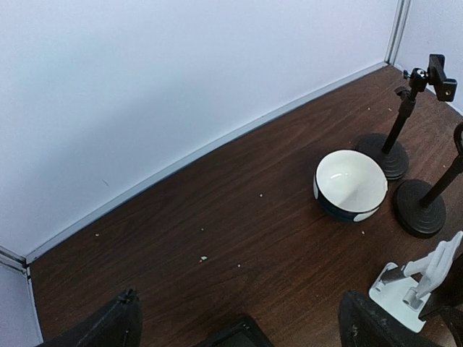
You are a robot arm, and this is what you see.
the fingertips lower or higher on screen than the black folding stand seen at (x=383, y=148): lower
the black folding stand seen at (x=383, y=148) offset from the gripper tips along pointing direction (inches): 12.6
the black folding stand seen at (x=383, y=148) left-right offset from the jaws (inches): right by 10.4
